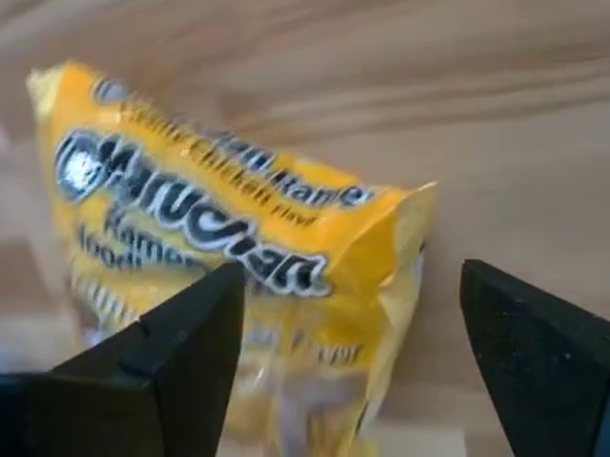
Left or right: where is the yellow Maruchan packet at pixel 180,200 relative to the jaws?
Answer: left
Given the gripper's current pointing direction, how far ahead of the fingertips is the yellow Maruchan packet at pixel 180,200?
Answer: 2.2 cm
